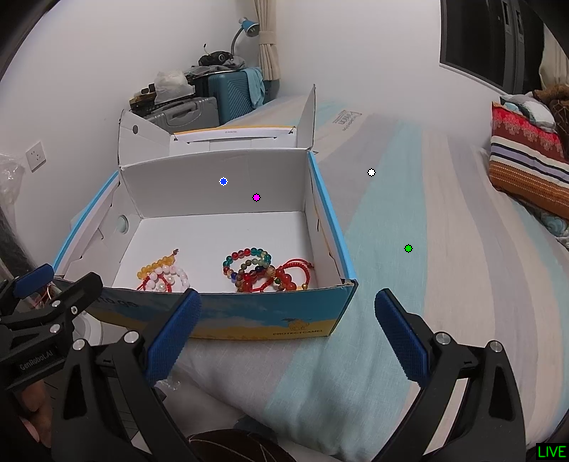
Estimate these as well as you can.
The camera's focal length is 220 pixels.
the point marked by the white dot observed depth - 54.3 centimetres
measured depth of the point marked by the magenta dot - 36.2 centimetres
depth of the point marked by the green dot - 32.7 centimetres
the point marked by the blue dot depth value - 33.4 centimetres
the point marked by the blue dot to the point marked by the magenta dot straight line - 6.2 centimetres
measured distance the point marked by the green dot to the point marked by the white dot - 28.6 centimetres
